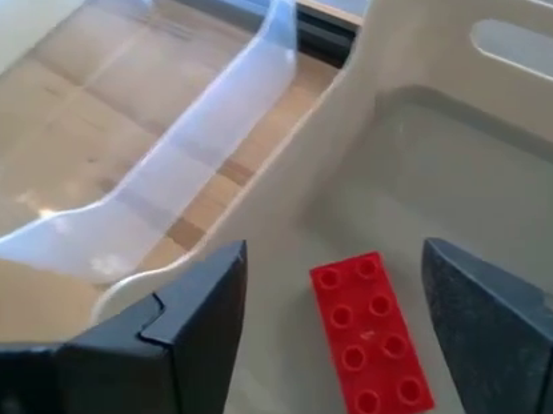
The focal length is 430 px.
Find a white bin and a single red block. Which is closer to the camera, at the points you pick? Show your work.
White bin: pixel (532, 195), depth ≈ 20.8 cm
Single red block: pixel (368, 333), depth ≈ 15.8 cm
Compare the depths: 15.8 < 20.8
Answer: single red block
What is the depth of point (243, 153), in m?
0.25
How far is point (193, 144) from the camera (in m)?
0.21
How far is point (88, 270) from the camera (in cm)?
20.1
